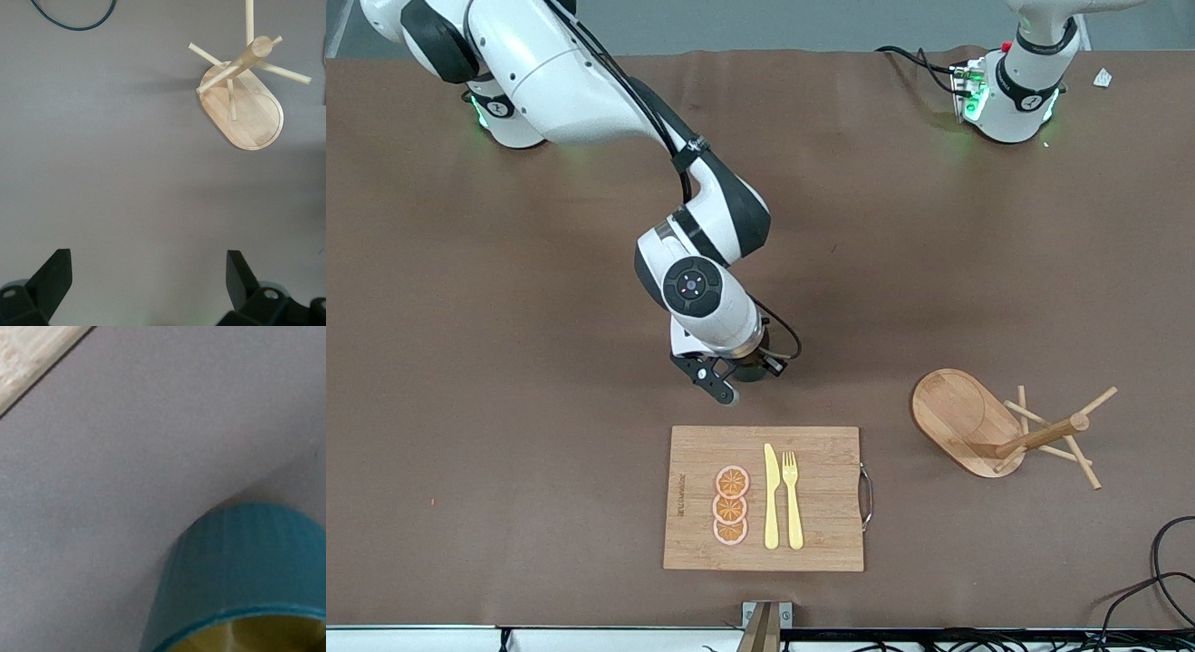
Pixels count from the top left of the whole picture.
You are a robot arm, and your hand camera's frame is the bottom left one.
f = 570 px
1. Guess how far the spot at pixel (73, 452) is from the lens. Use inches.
9.0
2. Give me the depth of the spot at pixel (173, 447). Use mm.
223
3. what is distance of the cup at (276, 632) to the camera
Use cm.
23.0
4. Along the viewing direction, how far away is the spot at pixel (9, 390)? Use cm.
21.1
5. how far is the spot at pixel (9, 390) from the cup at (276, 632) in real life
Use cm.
14.2
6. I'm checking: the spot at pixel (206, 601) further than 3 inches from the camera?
yes
